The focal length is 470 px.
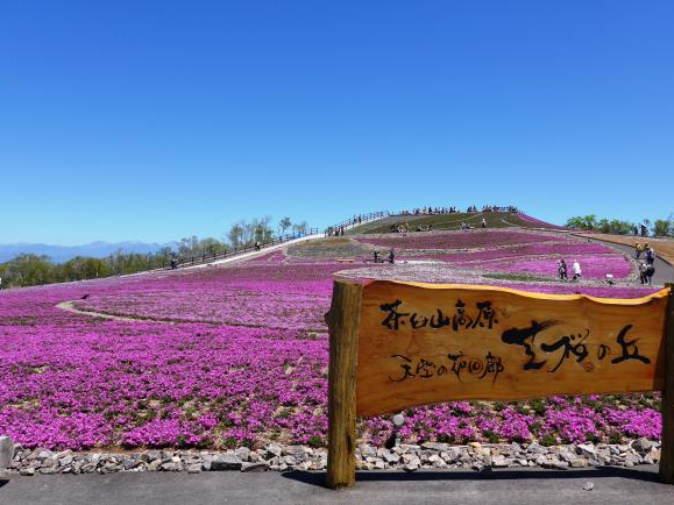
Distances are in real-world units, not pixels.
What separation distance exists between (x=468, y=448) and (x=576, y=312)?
3076 millimetres

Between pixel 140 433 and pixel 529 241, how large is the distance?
231 feet

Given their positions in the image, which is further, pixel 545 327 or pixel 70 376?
pixel 70 376

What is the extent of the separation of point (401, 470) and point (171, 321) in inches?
722

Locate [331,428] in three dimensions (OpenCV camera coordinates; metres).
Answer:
(-0.08, 2.35, 6.23)

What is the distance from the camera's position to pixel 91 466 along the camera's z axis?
696 cm

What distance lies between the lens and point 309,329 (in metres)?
19.7

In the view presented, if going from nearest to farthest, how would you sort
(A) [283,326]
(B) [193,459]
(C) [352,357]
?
(C) [352,357] → (B) [193,459] → (A) [283,326]

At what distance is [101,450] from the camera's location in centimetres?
809

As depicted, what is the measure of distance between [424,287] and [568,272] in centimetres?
4609

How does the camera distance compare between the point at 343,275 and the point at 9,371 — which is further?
the point at 343,275

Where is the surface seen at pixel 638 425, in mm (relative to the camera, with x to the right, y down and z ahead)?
(5642, 3238, 8608)

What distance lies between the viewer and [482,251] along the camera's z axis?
65.7 meters

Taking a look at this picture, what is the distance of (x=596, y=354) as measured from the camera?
6.43 m

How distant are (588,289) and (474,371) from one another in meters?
30.4

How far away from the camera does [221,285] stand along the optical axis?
135 feet

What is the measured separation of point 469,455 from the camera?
7.29m

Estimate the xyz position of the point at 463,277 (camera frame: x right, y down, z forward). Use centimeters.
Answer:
(1117, 222, 4084)

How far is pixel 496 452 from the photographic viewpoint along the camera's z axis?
7.57m

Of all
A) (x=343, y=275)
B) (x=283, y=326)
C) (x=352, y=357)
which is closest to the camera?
(x=352, y=357)

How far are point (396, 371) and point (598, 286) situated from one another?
110 ft

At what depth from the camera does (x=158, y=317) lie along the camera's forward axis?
23.8 m

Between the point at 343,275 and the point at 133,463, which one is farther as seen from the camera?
the point at 343,275
